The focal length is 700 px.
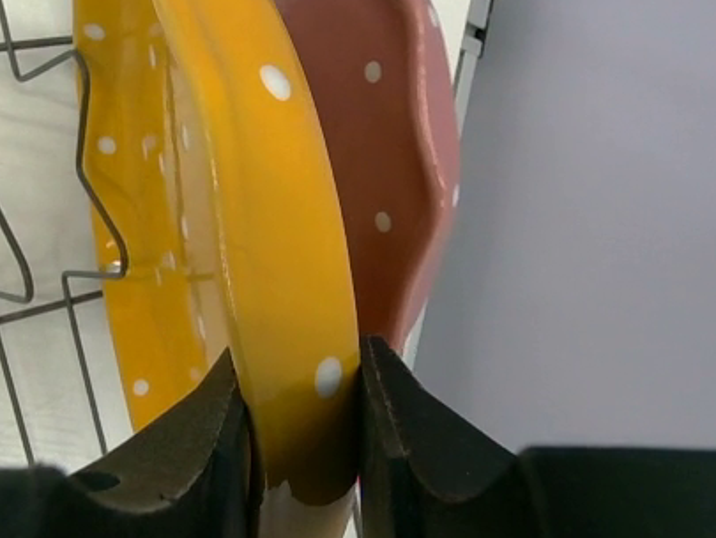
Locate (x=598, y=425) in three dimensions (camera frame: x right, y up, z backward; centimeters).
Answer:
(11.8, -7.7, -35.2)

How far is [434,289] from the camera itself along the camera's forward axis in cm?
46.6

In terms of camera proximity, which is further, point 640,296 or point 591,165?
point 591,165

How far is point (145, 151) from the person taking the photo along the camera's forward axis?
23.9 cm

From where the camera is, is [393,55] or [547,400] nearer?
[393,55]

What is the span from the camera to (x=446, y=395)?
1.450ft

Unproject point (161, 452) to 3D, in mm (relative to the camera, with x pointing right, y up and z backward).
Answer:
(-24, -22, -83)

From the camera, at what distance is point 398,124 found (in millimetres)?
156

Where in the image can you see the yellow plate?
(207, 165)

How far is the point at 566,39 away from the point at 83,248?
0.300 m

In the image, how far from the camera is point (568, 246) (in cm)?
38.8

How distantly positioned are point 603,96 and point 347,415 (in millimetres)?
325

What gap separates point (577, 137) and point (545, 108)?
0.108 feet

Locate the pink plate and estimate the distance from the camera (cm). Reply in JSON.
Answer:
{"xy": [366, 41], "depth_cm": 15.7}

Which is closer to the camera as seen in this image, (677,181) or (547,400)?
(677,181)

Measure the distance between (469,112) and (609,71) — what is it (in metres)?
0.106

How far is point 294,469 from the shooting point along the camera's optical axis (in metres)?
0.112

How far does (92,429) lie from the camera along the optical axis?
0.320 metres

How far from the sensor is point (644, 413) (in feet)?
1.095
